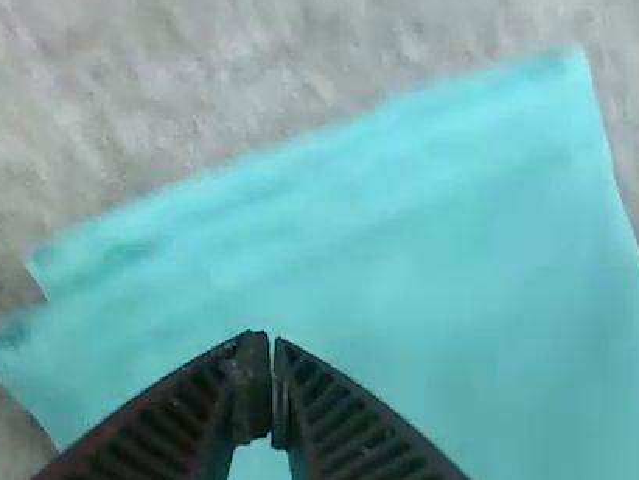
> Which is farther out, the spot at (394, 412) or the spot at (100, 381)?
the spot at (100, 381)
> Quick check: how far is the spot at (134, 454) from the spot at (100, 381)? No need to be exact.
around 3 in
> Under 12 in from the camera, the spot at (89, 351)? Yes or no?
yes
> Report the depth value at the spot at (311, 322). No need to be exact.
around 7 in
